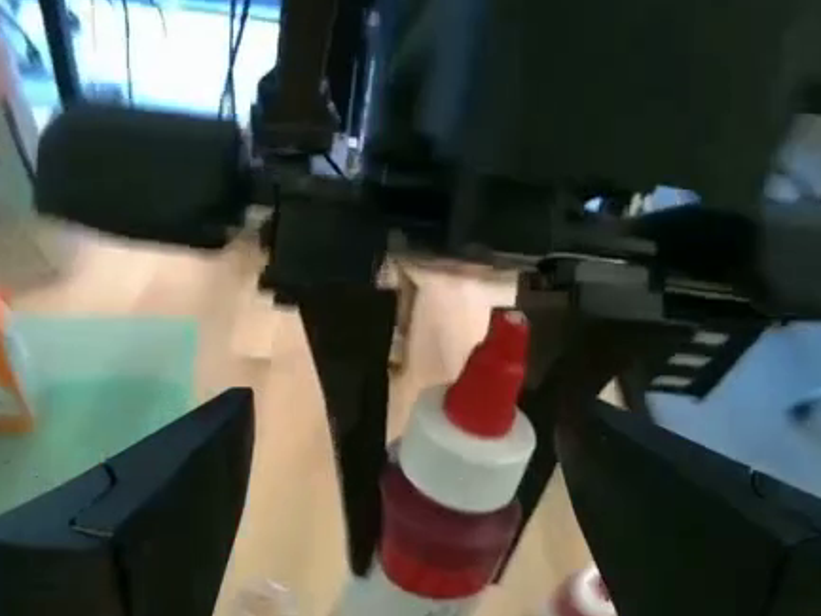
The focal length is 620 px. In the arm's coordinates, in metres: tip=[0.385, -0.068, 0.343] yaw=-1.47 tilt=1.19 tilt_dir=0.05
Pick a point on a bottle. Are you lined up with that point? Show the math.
Bottle: pixel (446, 474)
Spot straight below the gripper: (362, 548)
Offset right in the picture ~ 0.013 m
Offset up in the picture ~ 0.002 m
Picture right, in the arm's axes = (cos(yaw), sin(yaw)) = (cos(-1.47), sin(-1.47)) = (0.101, -0.995)
Picture up, in the arm's axes = (-sin(yaw), cos(yaw)) = (0.995, 0.101)
Move = offset right * picture right + offset up * picture up = 0.013 * (0.101, -0.995) + 0.002 * (0.995, 0.101) = (0.003, -0.013) m
Goal = tip + move = (0.385, -0.068) + (0.003, -0.013) = (0.388, -0.081) m
Distance to move = sqrt(0.003**2 + (-0.013)**2) = 0.013 m
Lined up (within 0.02 m)? 0.013 < 0.02, so yes
